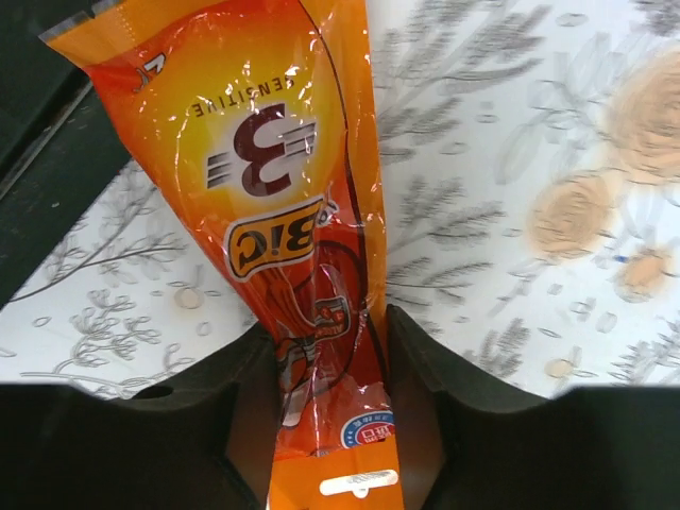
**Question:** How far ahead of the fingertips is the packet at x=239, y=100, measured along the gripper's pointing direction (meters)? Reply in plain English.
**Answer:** Projected onto the approach axis, the distance from the fingertips to the packet at x=239, y=100 comes to 0.011 m.

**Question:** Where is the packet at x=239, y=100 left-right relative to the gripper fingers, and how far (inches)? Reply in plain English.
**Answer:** The arm's lateral step to align the jaws with the packet at x=239, y=100 is 0.9 in left.

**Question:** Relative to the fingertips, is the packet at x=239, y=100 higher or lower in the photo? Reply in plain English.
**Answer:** In the photo, the packet at x=239, y=100 appears higher than the fingertips.

